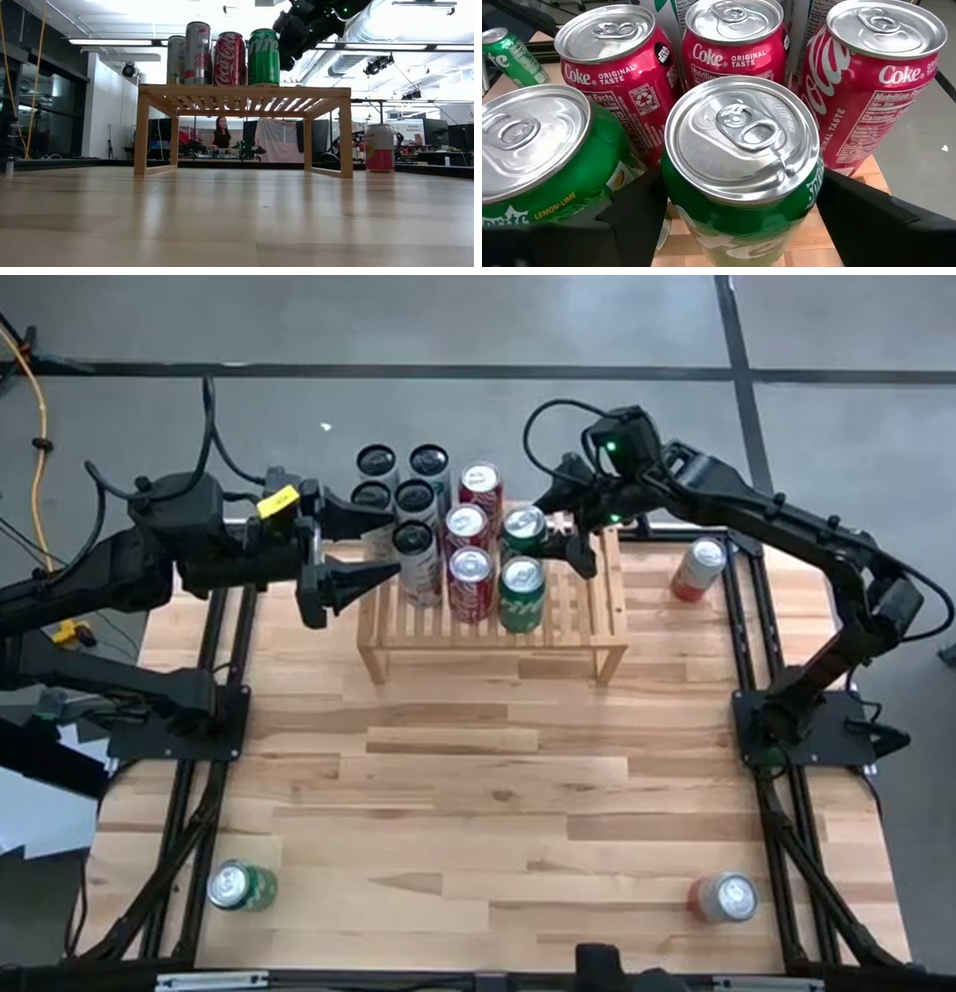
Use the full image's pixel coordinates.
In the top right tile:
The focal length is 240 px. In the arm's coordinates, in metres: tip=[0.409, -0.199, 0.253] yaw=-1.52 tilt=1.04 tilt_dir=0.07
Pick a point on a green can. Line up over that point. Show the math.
Green can: pixel (740, 170)
Where the gripper would land: (747, 174)
Gap right in the image ≈ -0.004 m
Gap up in the image ≈ -0.015 m
Image right, in the arm's axes = (cos(yaw), sin(yaw)) = (cos(-1.52), sin(-1.52)) = (0.051, -0.999)
Image up, in the arm's axes = (-sin(yaw), cos(yaw)) = (0.999, 0.051)
Move = gap right × image right + gap up × image up = -0.004 × (0.051, -0.999) + (-0.015) × (0.999, 0.051) = (-0.015, 0.003) m
Target = tip + move = (0.409, -0.199) + (-0.015, 0.003) = (0.394, -0.196) m
Length of the move = √((-0.015)² + 0.003²) = 0.015 m
Lined up before the move (within 0.02 m)? 0.015 < 0.02, so yes
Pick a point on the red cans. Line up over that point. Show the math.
Red cans: pixel (615, 74)
Where the gripper would land: (747, 174)
Gap right in the image ≈ -0.064 m
Gap up in the image ≈ 0.046 m
Image right, in the arm's axes = (cos(yaw), sin(yaw)) = (cos(-1.52), sin(-1.52)) = (0.051, -0.999)
Image up, in the arm's axes = (-sin(yaw), cos(yaw)) = (0.999, 0.051)
Move = gap right × image right + gap up × image up = -0.064 × (0.051, -0.999) + 0.046 × (0.999, 0.051) = (0.043, 0.066) m
Target = tip + move = (0.409, -0.199) + (0.043, 0.066) = (0.452, -0.133) m
Length of the move = √(0.043² + 0.066²) = 0.079 m
Lined up before the move (within 0.02 m)? 0.079 ≥ 0.02, so no
